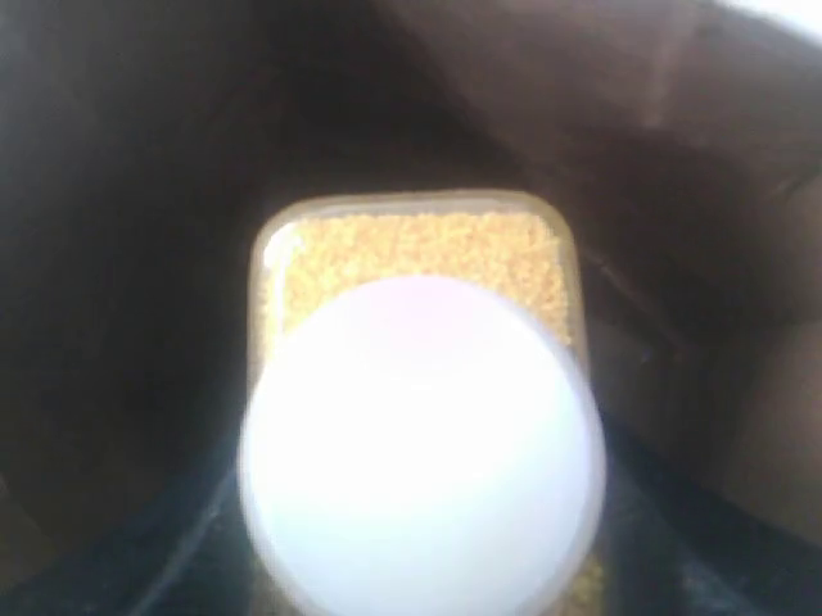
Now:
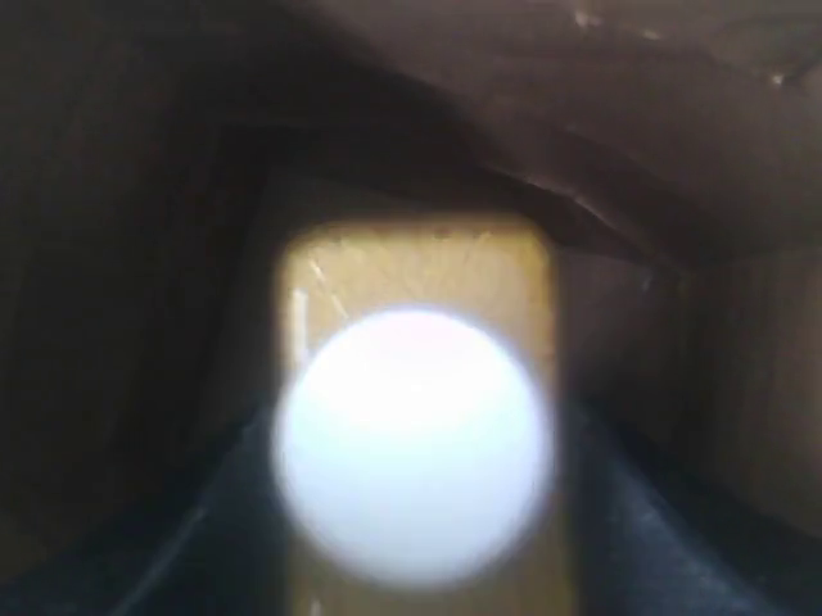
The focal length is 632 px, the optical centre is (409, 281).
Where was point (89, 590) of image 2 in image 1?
on the gripper
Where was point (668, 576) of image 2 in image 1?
on the gripper
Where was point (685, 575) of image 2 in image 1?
on the gripper
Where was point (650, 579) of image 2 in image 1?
on the gripper
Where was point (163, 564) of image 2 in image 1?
on the gripper
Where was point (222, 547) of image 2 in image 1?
on the gripper
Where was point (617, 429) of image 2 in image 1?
on the gripper
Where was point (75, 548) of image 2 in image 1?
on the gripper
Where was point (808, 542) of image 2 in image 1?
on the gripper
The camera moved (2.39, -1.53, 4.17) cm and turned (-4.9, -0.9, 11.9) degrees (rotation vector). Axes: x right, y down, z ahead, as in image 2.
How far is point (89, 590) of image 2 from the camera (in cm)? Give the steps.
Same point in image 1: it moves with the camera, so can't triangulate
Depth by eye ≈ 6.5 cm
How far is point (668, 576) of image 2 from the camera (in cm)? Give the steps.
Same point in image 1: it moves with the camera, so can't triangulate
Depth by eye ≈ 8.8 cm
